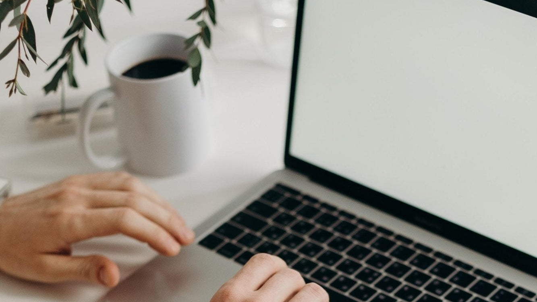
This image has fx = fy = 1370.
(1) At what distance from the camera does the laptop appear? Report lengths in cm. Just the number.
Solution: 114.1
